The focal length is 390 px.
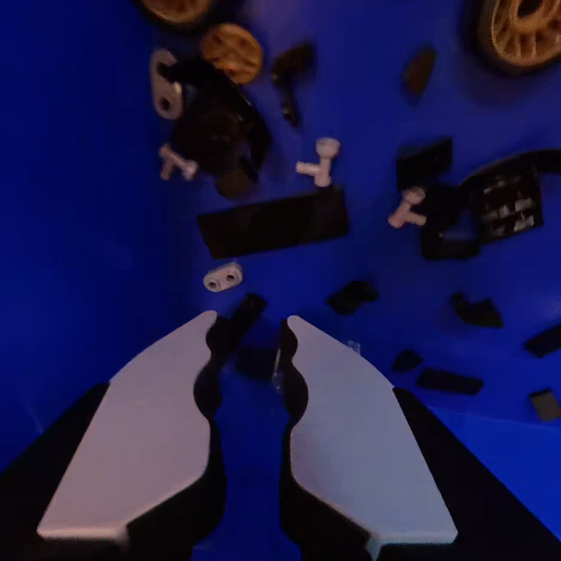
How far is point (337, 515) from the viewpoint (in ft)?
0.197

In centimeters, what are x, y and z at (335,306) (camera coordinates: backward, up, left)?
(-14.9, -1.1, -2.0)

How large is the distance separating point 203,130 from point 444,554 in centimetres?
11.4

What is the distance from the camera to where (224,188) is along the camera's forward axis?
12.8cm

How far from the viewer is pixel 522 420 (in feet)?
0.566

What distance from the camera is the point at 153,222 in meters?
0.131

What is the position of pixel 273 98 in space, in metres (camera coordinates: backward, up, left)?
(-0.117, 0.048, 0.003)

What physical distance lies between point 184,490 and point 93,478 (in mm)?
17

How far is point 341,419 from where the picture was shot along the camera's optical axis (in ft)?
0.267

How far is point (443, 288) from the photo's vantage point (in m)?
0.142

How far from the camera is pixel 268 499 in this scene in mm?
137

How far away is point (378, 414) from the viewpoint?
0.273ft

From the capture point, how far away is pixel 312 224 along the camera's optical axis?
133 millimetres

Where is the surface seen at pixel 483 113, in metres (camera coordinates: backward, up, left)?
(-0.113, 0.041, -0.051)
